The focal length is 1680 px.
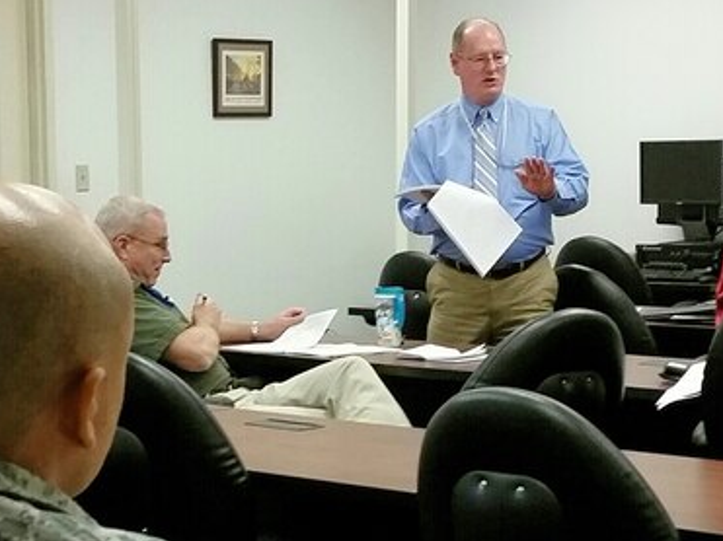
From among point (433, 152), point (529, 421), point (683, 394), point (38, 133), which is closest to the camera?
point (529, 421)

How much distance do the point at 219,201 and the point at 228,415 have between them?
5218 millimetres

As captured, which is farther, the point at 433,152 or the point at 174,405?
the point at 433,152

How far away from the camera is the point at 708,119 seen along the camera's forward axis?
849 cm

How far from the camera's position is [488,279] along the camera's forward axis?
537 cm

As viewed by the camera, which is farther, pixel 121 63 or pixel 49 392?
pixel 121 63

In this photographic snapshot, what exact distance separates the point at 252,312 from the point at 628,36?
2447 millimetres

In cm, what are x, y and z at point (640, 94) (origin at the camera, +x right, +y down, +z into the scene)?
(143, -90, 877)

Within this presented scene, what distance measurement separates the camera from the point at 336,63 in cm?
952

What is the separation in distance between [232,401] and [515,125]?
1.98 m

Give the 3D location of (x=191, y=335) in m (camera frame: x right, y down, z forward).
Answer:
(-0.43, 0.16, 4.21)

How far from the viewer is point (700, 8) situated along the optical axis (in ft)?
27.9

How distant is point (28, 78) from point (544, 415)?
6.25 meters

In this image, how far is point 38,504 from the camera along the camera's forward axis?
1.05 metres

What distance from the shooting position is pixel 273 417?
368cm

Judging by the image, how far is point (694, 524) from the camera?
2412 millimetres

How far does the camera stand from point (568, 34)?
9033mm

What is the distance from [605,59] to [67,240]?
8007mm

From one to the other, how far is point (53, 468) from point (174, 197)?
7.56m

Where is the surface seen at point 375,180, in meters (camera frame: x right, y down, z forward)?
(0.08, -0.53, 9.84)

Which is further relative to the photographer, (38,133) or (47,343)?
(38,133)

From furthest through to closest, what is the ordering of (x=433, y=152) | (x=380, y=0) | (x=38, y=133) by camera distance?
(x=380, y=0)
(x=38, y=133)
(x=433, y=152)

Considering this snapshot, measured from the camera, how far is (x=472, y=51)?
5665mm
